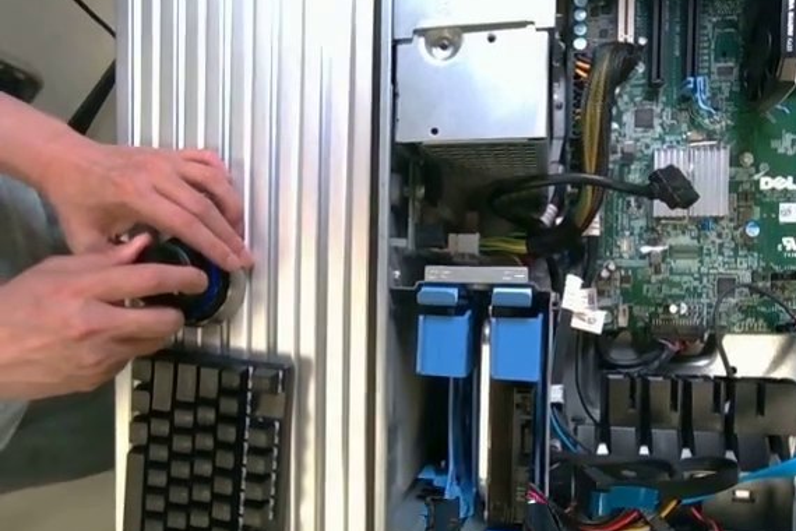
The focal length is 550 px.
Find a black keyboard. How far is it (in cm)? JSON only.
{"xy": [205, 456], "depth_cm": 39.8}
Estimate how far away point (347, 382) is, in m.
0.417
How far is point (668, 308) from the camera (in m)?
0.349
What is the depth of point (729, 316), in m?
0.344
